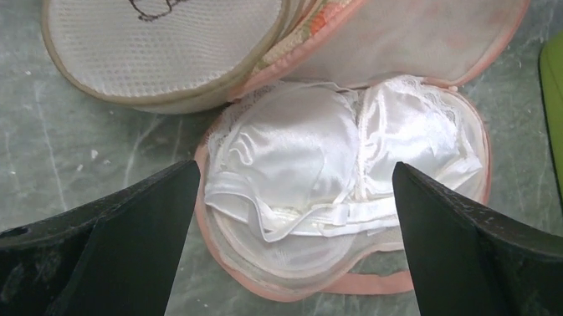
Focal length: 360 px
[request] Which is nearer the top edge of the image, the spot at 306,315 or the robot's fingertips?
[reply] the robot's fingertips
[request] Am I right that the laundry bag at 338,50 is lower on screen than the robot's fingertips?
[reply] no
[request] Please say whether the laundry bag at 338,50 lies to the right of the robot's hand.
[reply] yes
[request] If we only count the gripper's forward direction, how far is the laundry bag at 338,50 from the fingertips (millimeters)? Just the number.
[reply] 167
